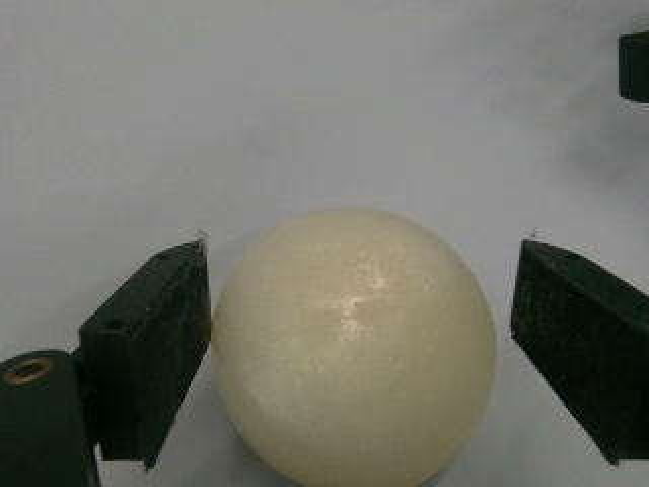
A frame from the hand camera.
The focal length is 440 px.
Input: Which is farther away in this picture, the spot at pixel (157,212) or the spot at pixel (15,19)?
Output: spot at pixel (15,19)
Input: Along the viewing direction, how far away is the spot at pixel (78,260) in millimeters? Roughly is fine. Number only.
Output: 136
Input: Along the viewing direction, how far away is the spot at pixel (86,173) in millimeters? Roughly is fine. Number only.
Output: 153
Input: Which is further into the scene, the spot at pixel (493,218) or the spot at pixel (282,427)?
Output: spot at pixel (493,218)
Input: Depth reading at the spot at pixel (568,203) in millimeters? Roughly is fine. Number only.
Output: 167
Input: So how far is the spot at pixel (493,218) from the spot at pixel (15,19) in millimeters? Roughly is fine. Number only.
Output: 223
Input: dist the spot at pixel (157,212) to the spot at pixel (568,203) in millimeters? Roughly is fine. Number only.
Output: 150
